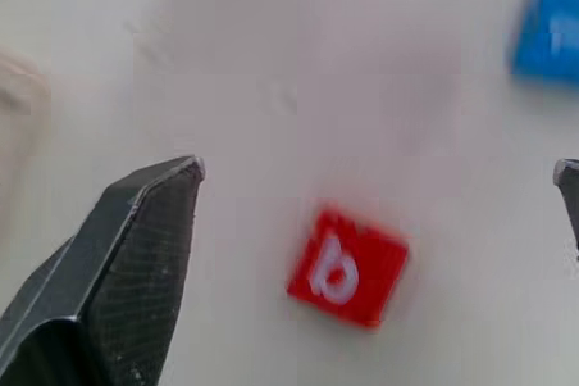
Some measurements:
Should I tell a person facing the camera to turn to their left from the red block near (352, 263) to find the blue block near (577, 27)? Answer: yes
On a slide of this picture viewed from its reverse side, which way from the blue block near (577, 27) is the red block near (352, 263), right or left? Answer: right
